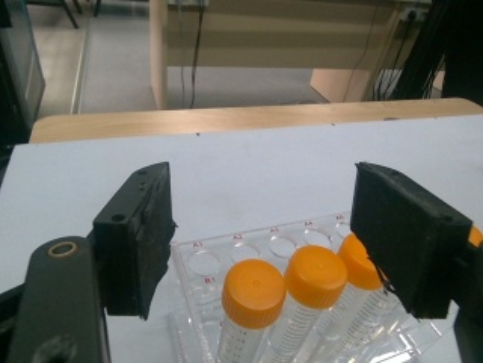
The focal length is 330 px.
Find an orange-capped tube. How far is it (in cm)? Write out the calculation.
Pixel: (254, 283)
Opposite edges: (224, 309), (279, 314)
Apparent size = √((279 − 224)² + (314 − 309)²) = 55 px
True size ≈ 1.8 cm
Distance = focal length × true size / apparent size = 330 × 1.8 / 55 = 10.8 cm
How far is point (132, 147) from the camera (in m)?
0.371
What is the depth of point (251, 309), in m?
0.103
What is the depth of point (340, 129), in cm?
46.4
